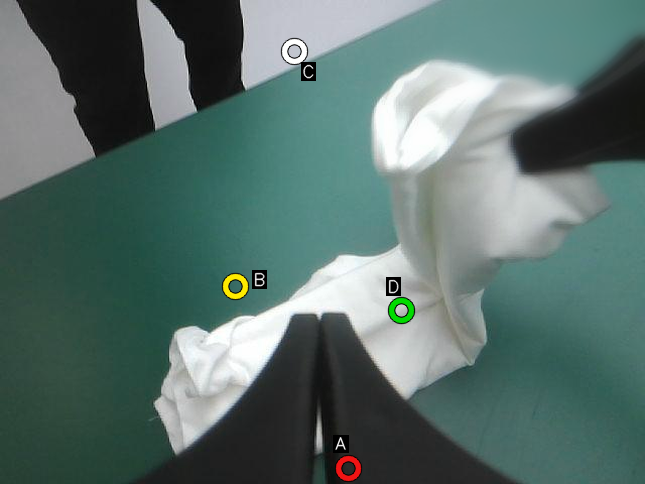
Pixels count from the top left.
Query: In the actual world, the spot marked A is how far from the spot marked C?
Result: 177.4 centimetres
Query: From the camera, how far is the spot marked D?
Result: 45.4 centimetres
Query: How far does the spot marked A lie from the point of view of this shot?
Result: 6.1 centimetres
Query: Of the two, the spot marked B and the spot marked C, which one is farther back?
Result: The spot marked C
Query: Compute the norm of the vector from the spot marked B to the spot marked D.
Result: 16.6 centimetres
